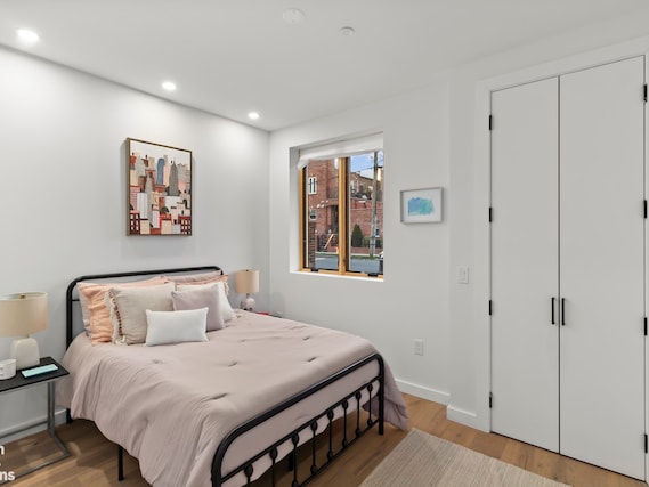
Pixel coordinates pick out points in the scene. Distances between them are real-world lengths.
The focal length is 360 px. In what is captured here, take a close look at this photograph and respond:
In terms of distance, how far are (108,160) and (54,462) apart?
2178 mm

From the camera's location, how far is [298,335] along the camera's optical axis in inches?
105

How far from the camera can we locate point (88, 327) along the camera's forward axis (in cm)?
263

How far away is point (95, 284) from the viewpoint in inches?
108

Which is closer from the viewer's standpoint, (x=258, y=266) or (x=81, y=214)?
(x=81, y=214)

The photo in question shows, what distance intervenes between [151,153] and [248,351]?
202 centimetres

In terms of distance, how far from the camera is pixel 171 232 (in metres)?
3.34

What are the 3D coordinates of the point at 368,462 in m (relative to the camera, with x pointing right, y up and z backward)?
(0.28, -1.38, -2.24)

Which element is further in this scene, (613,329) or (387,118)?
(387,118)

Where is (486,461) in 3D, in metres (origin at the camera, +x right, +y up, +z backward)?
(1.02, -1.38, -2.24)

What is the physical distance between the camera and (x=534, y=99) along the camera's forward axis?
2.40 m

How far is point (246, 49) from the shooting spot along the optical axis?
98.1 inches

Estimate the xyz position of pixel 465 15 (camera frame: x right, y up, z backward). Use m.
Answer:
(0.84, 1.36, -2.11)

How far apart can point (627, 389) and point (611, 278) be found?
66 centimetres

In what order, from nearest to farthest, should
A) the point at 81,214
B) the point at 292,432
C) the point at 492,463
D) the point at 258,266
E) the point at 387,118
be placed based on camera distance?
the point at 292,432 → the point at 492,463 → the point at 81,214 → the point at 387,118 → the point at 258,266

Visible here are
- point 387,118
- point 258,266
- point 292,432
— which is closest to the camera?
point 292,432

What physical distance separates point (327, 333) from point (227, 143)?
240 centimetres

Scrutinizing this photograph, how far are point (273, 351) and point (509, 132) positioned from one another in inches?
87.5

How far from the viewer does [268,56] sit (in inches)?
102

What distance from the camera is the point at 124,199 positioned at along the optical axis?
3055 millimetres

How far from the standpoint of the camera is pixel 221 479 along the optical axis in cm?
149

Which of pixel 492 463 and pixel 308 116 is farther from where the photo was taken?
pixel 308 116

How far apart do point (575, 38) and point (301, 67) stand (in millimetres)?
1847
